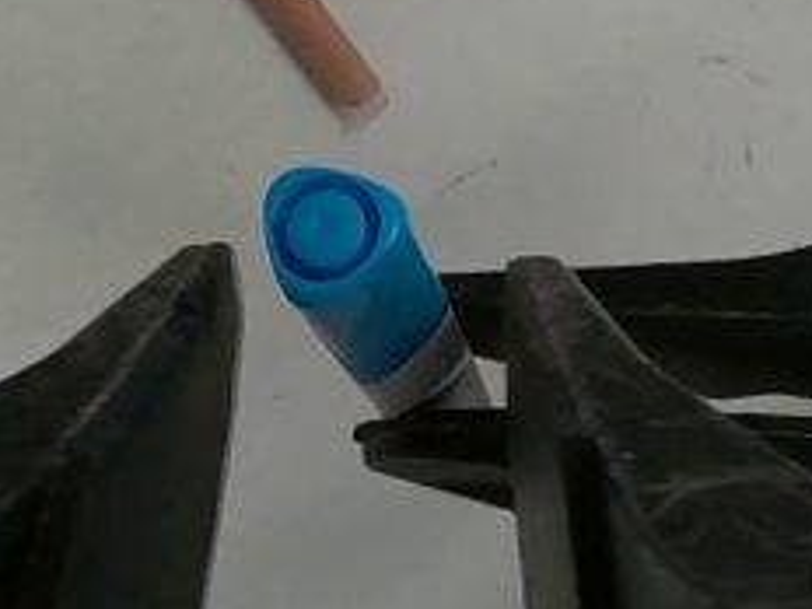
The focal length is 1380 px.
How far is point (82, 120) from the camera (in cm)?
30.3
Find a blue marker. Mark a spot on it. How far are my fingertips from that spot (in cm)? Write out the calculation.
Where the fingertips would meet: pixel (364, 283), depth ≈ 14.9 cm
Blue marker: pixel (351, 264), depth ≈ 12.1 cm
Forward = object depth − fingertip depth = 12.1 − 14.9 = -2.8 cm
Right of the fingertips ≈ 0.0 cm
Down from the fingertips ≈ -0.5 cm
Distance = √(forward² + right² + down²) = √((-2.8)² + 0.0² + (-0.5)²) = 2.8 cm
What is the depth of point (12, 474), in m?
0.086
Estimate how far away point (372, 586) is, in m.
0.359
